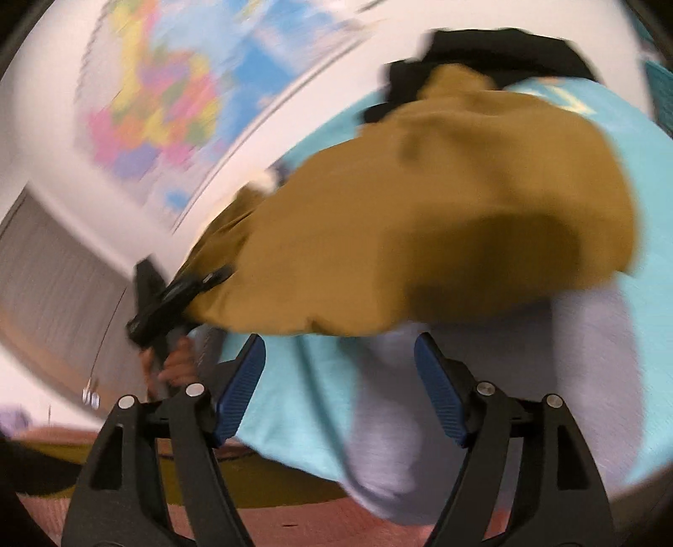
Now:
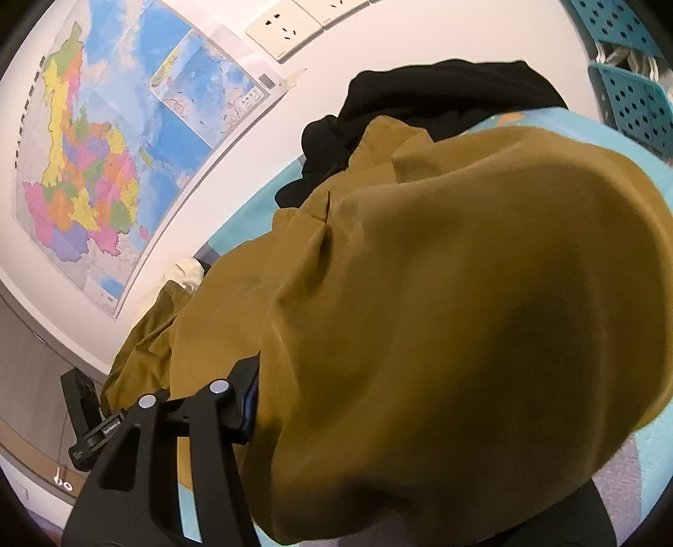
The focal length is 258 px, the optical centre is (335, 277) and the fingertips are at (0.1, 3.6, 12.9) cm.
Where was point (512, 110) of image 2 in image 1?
[550, 75]
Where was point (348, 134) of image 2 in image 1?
[424, 73]
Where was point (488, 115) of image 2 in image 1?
[532, 75]
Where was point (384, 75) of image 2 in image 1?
[452, 34]
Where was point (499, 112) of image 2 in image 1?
[539, 75]
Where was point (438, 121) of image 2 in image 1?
[492, 74]
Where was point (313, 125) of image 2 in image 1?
[390, 66]
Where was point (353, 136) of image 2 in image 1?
[424, 78]
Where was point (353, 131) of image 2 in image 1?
[427, 72]
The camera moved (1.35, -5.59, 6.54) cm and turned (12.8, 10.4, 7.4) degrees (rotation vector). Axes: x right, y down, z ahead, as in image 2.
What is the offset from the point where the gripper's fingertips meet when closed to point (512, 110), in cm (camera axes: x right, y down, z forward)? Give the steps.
Same point in image 1: (550, 75)
Lens distortion: too large to triangulate
Estimated depth ~ 16.8 cm
Right of the camera ~ 17.4 cm
Down from the camera ~ -16.4 cm
From the fingertips = (right, down, depth) - fingertips = (17.4, -16.4, 16.8) - (0.1, 3.6, 12.9) = (17.3, -20.0, 3.9) cm
Is that point where the fingertips would close? no
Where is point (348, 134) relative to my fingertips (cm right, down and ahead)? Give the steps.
Same point in image 1: (424, 73)
Lens distortion: too large to triangulate
Estimated depth ~ 24.5 cm
Right of the camera ~ 1.3 cm
Down from the camera ~ -15.4 cm
From the fingertips = (right, down, depth) - fingertips = (1.3, -15.4, 24.5) - (0.1, 3.6, 12.9) = (1.2, -19.0, 11.6) cm
Is that point where the fingertips would close? no
